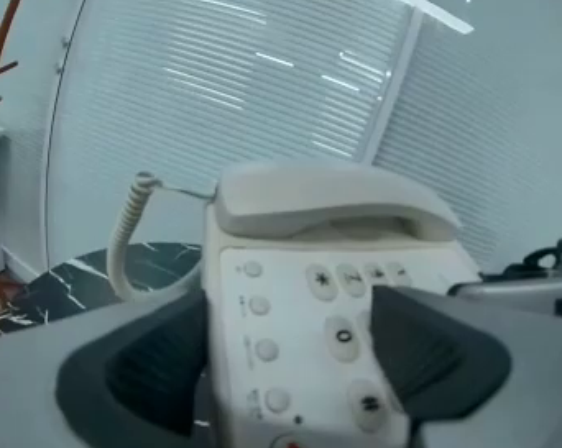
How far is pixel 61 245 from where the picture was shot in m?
0.89

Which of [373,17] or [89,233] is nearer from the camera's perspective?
[373,17]

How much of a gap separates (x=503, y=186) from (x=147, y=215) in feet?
4.32

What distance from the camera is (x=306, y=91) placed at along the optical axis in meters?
0.66

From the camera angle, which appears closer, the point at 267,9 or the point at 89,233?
the point at 267,9

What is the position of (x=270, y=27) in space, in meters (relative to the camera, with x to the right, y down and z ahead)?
(-0.031, -0.580, 0.587)

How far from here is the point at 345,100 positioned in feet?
2.20

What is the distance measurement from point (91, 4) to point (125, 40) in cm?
24.2

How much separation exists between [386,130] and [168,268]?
0.77 m

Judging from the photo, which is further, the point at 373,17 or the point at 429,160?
the point at 429,160

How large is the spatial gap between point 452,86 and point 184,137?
895 millimetres

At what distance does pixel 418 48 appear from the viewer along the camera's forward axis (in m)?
0.59

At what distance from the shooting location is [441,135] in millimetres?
699

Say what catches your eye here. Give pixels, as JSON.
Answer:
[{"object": "desk telephone", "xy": [306, 314]}, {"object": "handset", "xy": [322, 202]}, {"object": "coiled cord", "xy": [128, 232]}]

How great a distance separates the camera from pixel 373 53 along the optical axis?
61.0 centimetres

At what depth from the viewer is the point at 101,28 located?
0.57m

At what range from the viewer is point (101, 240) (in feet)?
2.85

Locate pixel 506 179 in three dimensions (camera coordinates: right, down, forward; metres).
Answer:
(0.856, -0.127, 0.742)
